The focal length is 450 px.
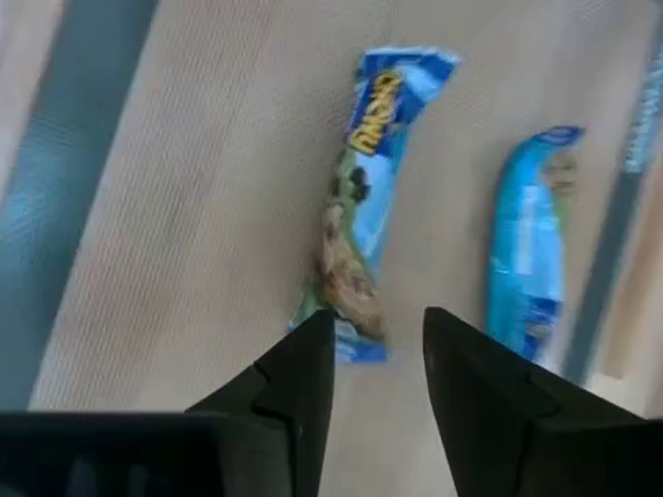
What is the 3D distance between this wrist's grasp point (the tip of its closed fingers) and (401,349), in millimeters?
107

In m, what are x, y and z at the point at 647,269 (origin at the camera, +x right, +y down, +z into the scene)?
(0.193, 0.013, 0.267)

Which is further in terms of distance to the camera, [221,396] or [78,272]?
[78,272]

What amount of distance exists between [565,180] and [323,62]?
0.121 meters

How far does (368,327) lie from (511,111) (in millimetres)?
134

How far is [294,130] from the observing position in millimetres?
184

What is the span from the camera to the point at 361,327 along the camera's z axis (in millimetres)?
174

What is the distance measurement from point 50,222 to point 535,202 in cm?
19.6

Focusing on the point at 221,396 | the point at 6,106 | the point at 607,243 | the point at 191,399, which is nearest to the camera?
the point at 221,396

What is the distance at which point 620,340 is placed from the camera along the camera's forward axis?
26.4 centimetres

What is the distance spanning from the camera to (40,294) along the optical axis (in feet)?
0.516

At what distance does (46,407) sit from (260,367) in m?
0.132

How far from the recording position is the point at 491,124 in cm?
21.8

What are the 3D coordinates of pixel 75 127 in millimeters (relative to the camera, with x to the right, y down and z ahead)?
(-89, -42, 157)

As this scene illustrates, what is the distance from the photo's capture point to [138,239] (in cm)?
16.7

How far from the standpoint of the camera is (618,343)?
0.865 ft

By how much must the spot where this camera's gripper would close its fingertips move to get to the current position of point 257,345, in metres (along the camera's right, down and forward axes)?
(-0.043, 0.020, 0.077)

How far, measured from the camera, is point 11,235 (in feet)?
0.502

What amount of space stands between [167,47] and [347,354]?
0.133 m

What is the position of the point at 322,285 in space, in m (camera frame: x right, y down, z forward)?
(-0.003, 0.014, 0.173)

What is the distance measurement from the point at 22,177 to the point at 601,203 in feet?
0.901

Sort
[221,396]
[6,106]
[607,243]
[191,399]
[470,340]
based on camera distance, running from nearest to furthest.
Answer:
[221,396] < [470,340] < [6,106] < [191,399] < [607,243]

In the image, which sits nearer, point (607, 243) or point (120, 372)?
point (120, 372)

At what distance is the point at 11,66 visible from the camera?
0.489 ft

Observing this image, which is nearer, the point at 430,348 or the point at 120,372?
the point at 430,348

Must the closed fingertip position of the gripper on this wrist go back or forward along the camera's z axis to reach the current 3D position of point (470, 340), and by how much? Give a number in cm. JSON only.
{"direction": "back", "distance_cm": 2.4}

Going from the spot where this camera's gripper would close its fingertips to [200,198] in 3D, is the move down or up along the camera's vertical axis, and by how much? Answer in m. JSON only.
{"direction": "up", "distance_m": 0.039}
